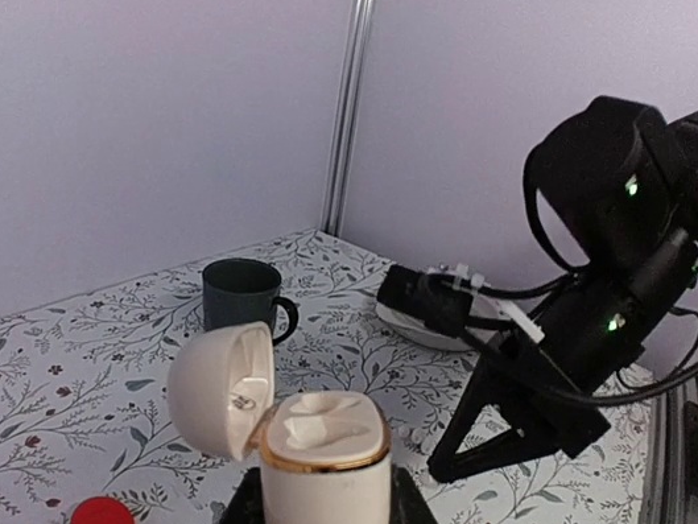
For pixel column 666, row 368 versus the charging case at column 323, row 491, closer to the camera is the charging case at column 323, row 491.
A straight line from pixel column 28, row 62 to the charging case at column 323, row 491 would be 54.7 centimetres long.
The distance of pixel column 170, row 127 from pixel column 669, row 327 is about 83.7 centimetres.
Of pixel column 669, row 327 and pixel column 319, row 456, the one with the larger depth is pixel column 669, row 327.
